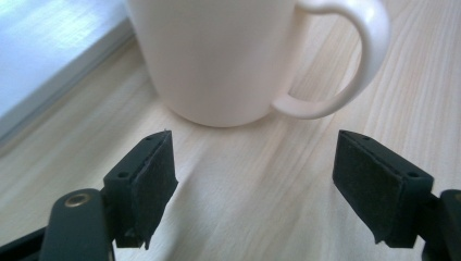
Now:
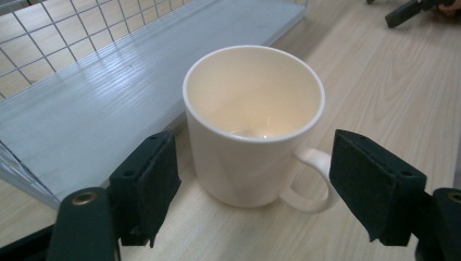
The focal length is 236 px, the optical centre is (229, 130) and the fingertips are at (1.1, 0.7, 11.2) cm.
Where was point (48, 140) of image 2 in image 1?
out of view
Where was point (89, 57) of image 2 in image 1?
out of view
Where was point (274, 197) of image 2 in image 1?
[265, 108]
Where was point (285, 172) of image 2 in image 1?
[286, 55]
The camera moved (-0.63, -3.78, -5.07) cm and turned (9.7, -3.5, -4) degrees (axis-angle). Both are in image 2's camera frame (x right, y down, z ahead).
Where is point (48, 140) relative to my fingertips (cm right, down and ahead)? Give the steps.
In image 1: out of view, so can't triangulate
Depth: about 20.0 cm
Right of the camera: about -15.5 cm
Down from the camera: about 0.9 cm
Offset = (right, down, depth) - fingertips = (-15.5, 0.9, 20.0) - (1.1, 0.7, 11.2) = (-16.6, 0.2, 8.8) cm
If I closed now, would that point be between the fingertips? no
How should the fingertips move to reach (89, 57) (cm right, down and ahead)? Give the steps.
In image 1: out of view, so can't triangulate
Depth: about 27.5 cm
Right of the camera = (x - centre x) * depth / focal length = (89 - 229) * 27.5 / 236 = -16.3 cm
Down from the camera = (y - centre y) * depth / focal length = (57 - 130) * 27.5 / 236 = -8.5 cm
Offset = (right, down, depth) - fingertips = (-16.3, -8.5, 27.5) - (1.1, 0.7, 11.2) = (-17.4, -9.2, 16.3) cm
If I closed now, would that point be between the fingertips? no
